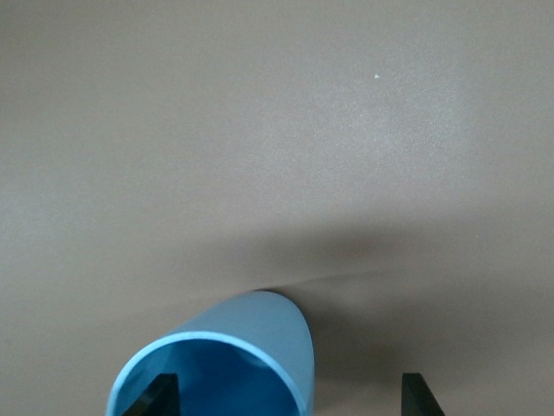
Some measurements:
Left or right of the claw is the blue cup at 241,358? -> Left.
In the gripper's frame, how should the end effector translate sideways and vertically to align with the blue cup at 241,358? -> Left by 3.8 centimeters, down by 2.3 centimeters.
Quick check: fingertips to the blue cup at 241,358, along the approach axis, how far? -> 8.0 centimeters.
